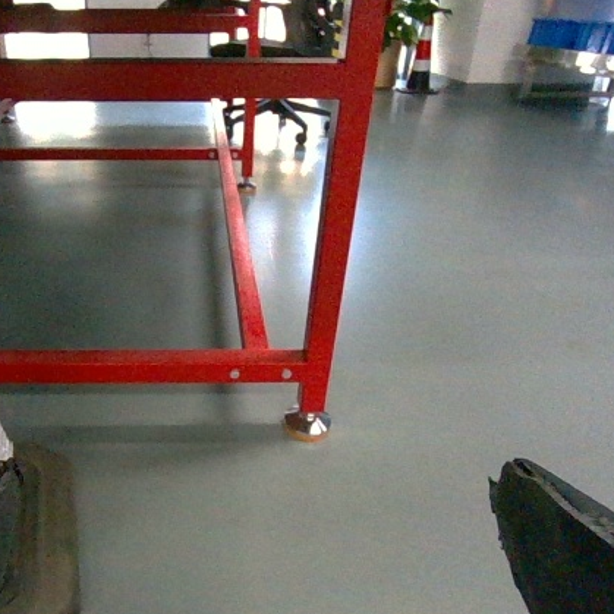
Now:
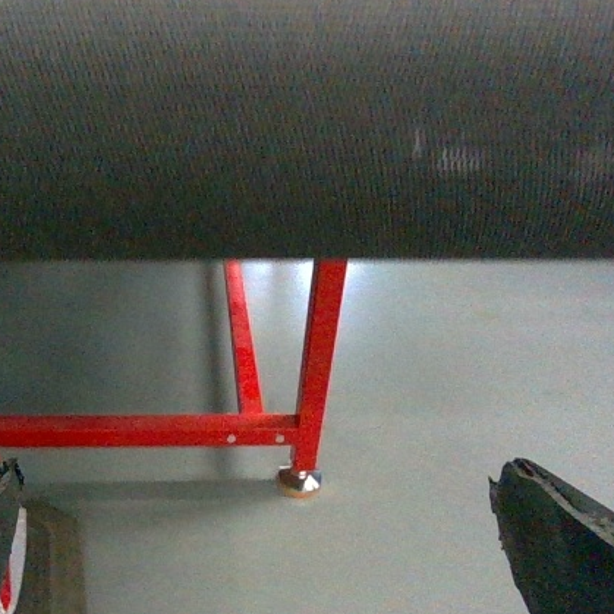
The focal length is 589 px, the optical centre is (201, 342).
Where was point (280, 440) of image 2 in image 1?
[287, 376]
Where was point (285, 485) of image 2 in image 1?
[291, 428]
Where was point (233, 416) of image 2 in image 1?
[237, 351]
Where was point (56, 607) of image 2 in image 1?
[44, 542]
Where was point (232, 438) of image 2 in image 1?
[236, 374]
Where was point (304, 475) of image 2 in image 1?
[311, 418]
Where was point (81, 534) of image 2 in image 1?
[73, 473]
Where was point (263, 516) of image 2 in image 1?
[267, 458]
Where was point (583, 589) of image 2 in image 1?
on the gripper
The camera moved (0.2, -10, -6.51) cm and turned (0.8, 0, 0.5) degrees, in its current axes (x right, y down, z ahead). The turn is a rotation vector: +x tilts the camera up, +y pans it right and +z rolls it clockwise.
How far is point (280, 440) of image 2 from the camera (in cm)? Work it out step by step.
Same point in image 1: (287, 376)
Lens distortion: small
Corrected for the turn = (287, 376) rotated by (-0.8, 0, -0.5) degrees = (287, 384)
Parallax in y = 384 - 440 = -56 px
Pixels from centre = 384 - 342 = 42 px
Depth = (focal length * move down - pixels from centre * move ahead) / parallax = (589 * (-10) - 42 * (-6.51)) / (-56) = (-5890 - (-273.42)) / (-56) = -5616.58 / (-56) = 100.3 cm
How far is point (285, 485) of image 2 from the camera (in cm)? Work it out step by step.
Same point in image 1: (291, 428)
Lens distortion: small
Corrected for the turn = (291, 428) rotated by (-0.8, 0, -0.5) degrees = (292, 436)
Parallax in y = 436 - 485 = -49 px
Pixels from centre = 436 - 342 = 94 px
Depth = (focal length * move down - pixels from centre * move ahead) / parallax = (589 * (-10) - 94 * (-6.51)) / (-49) = (-5890 - (-611.94)) / (-49) = -5278.06 / (-49) = 107.7 cm
